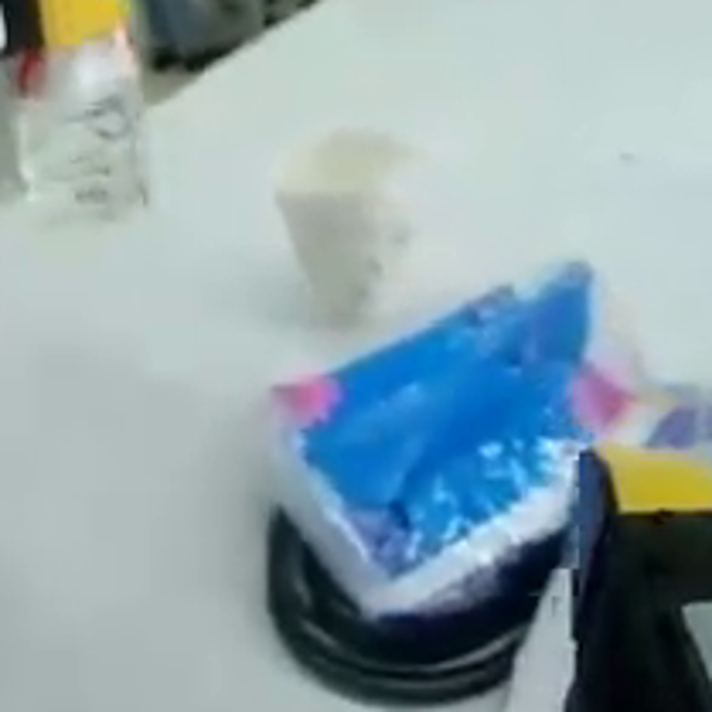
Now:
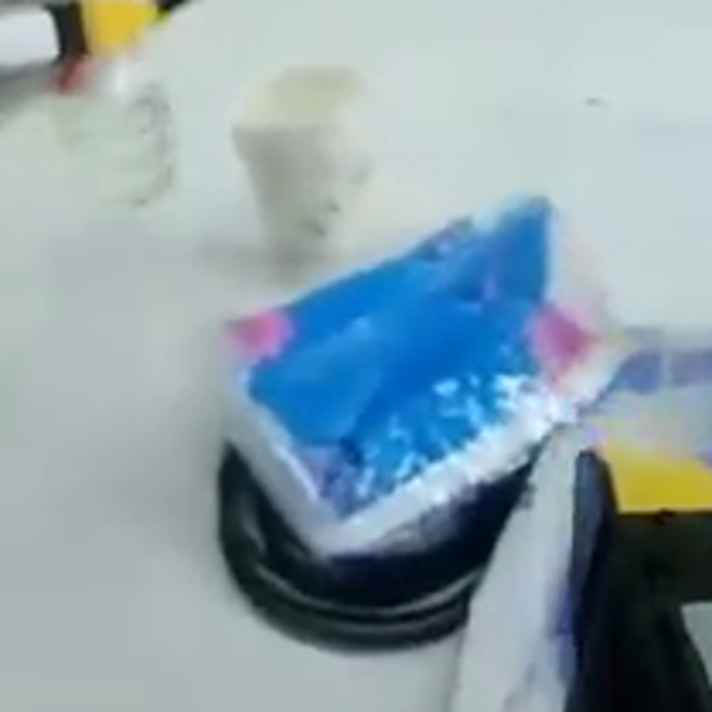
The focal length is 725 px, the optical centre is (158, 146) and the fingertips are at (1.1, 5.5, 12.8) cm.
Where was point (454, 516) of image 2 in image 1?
[499, 576]
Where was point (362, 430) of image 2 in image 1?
[409, 493]
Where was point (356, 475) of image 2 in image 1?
[404, 538]
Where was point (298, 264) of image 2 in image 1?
[341, 328]
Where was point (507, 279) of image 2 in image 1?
[548, 344]
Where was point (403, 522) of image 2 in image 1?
[450, 583]
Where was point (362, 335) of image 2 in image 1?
[411, 401]
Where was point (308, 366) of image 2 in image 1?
[357, 431]
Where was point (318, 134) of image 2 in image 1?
[361, 201]
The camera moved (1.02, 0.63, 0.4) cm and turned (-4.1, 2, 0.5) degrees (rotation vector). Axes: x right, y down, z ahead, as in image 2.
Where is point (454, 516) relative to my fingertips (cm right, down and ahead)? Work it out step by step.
Match in image 1: (499, 576)
Lens distortion: too large to triangulate
Depth ≈ 18.3 cm
Right of the camera ≈ 8.8 cm
Down from the camera ≈ 11.1 cm
From the fingertips = (right, down, depth) − fingertips = (8.8, 11.1, 18.3) − (1.1, 5.5, 12.8) = (7.7, 5.6, 5.5) cm
If I closed now, would that point be between the fingertips? no
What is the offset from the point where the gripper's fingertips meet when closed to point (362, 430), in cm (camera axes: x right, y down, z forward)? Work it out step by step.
Match in image 1: (409, 493)
Lens distortion: too large to triangulate
Depth ≈ 20.0 cm
Right of the camera ≈ 6.1 cm
Down from the camera ≈ 8.6 cm
From the fingertips = (right, down, depth) − fingertips = (6.1, 8.6, 20.0) − (1.1, 5.5, 12.8) = (5.0, 3.1, 7.2) cm
If I closed now, would that point be between the fingertips? no
